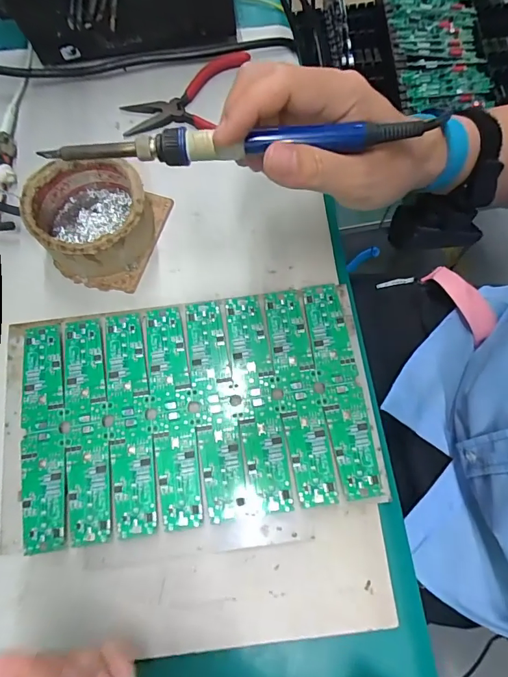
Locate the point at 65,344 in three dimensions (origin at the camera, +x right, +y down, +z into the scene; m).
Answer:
(-0.134, 0.004, 0.303)

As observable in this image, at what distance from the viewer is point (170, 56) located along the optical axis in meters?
0.380

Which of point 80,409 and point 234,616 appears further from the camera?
point 80,409

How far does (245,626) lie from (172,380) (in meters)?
0.159

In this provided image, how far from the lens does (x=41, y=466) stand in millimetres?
278

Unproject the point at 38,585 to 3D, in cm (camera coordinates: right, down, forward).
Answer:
(-13.5, 15.4, 26.5)

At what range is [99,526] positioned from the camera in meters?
0.267

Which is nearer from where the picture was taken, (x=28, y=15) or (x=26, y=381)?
(x=26, y=381)

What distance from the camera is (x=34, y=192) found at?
301 mm

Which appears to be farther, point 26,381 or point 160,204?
point 160,204

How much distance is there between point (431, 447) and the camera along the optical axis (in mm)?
460

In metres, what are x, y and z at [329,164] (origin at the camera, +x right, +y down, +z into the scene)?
(0.041, -0.093, 0.227)

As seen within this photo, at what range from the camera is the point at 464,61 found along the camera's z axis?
0.605 metres

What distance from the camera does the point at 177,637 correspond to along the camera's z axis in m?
0.255

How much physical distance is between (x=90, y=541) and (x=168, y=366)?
120 millimetres

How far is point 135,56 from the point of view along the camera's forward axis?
37.5 centimetres

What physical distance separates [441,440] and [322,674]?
28.4 cm

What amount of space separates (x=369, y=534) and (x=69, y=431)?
209mm

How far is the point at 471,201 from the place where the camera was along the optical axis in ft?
1.001

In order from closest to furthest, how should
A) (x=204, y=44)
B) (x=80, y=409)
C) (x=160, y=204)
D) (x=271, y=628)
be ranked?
(x=271, y=628) → (x=80, y=409) → (x=160, y=204) → (x=204, y=44)

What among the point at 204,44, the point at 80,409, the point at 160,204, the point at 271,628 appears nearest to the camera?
the point at 271,628

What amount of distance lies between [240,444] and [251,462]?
0.046 ft

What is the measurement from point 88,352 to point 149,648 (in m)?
0.190
